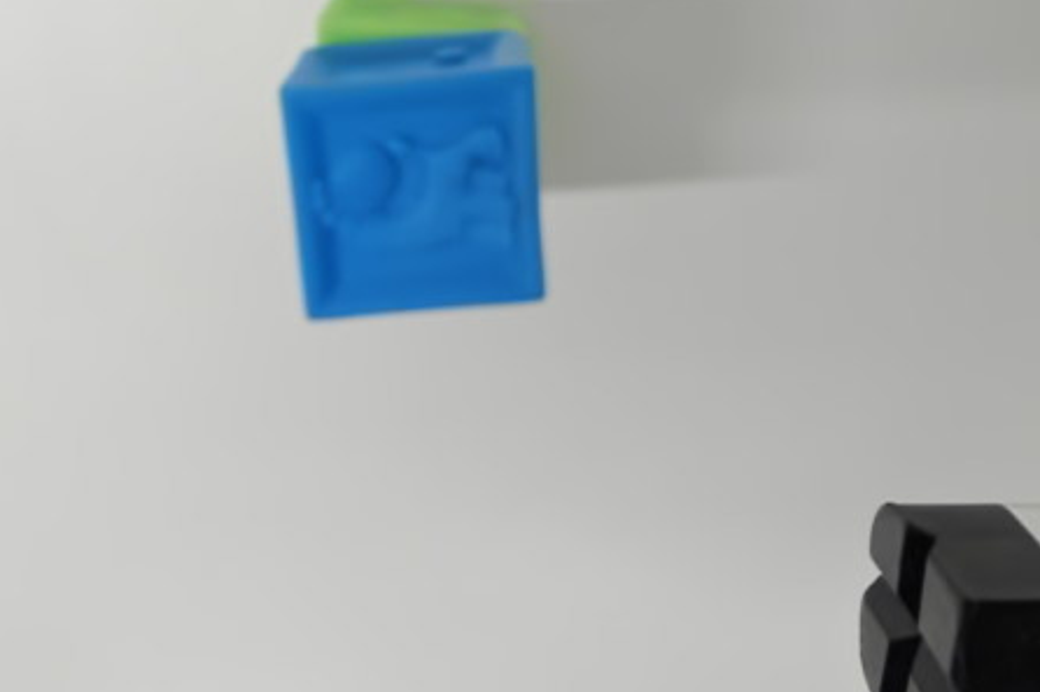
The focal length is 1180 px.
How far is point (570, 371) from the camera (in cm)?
37.5
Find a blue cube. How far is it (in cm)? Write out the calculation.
Location: (409, 131)
Edges: (292, 184), (535, 163)
Size in the image = sqrt((535 - 292)^2 + (184 - 163)^2) = 244 px
True size: about 5.2 cm
Depth = focal length * true size / size in the image = 1180 * 5.2 / 244 = 25.1 cm
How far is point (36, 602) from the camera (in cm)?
40.0
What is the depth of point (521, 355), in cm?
37.4
